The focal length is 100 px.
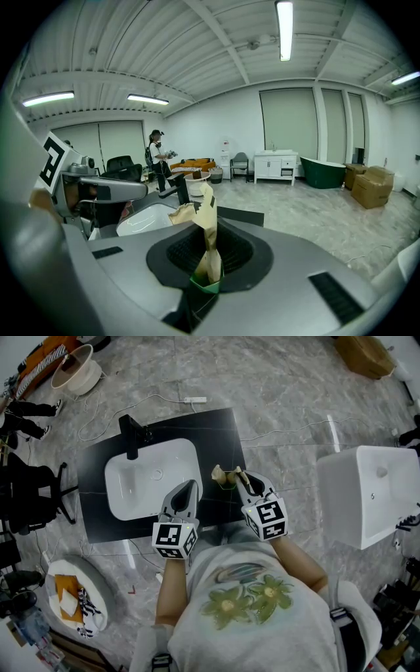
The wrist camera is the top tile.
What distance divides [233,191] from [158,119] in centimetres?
469.5

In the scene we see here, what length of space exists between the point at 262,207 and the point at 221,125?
2.849 m

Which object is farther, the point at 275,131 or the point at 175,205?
the point at 275,131

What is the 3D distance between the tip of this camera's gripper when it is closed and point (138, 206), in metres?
0.708

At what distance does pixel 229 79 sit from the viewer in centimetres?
238.4

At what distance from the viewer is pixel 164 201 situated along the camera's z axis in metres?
0.642

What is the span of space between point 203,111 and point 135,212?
390.6 cm

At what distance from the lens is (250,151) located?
3.051m

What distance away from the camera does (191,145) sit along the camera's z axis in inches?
160.35

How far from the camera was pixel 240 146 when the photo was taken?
3.157 m

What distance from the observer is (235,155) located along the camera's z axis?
3291 mm

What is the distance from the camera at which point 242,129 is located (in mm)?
3008

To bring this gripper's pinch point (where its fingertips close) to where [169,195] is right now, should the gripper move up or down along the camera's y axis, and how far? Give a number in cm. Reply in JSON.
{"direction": "down", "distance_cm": 5.8}

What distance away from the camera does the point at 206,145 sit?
3744 millimetres

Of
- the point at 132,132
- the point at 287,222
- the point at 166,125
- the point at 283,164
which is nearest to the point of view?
the point at 287,222

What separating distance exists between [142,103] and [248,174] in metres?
4.623

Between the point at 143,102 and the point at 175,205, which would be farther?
the point at 143,102

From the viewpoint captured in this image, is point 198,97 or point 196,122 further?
point 196,122

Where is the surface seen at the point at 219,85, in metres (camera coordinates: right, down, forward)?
(0.282, -2.796, 2.657)

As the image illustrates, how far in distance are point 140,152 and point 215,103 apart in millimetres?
3746

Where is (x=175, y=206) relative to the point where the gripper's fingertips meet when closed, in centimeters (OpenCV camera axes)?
(-20.5, 16.6, 45.4)

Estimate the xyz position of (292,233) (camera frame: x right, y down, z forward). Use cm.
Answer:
(108.1, 83.3, 96.9)

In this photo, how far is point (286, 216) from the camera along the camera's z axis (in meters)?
1.283

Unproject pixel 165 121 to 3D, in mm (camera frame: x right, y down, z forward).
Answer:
(-2296, -2487, 4518)

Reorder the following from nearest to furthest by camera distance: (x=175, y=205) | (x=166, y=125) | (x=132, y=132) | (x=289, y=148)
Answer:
1. (x=175, y=205)
2. (x=289, y=148)
3. (x=132, y=132)
4. (x=166, y=125)

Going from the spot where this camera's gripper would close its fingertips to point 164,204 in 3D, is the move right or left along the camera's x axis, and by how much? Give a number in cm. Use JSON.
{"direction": "left", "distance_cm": 29.3}

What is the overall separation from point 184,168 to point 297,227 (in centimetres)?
360.1
